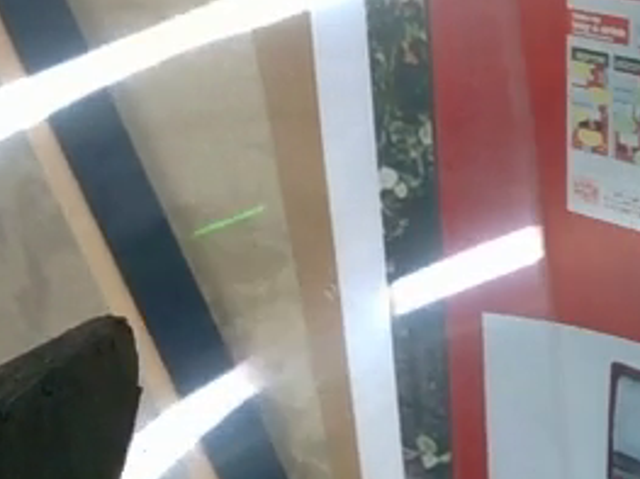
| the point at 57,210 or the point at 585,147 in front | point at 585,147 |
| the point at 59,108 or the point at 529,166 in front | point at 529,166 |
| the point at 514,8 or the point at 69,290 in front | point at 514,8 |
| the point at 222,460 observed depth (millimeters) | 327 |
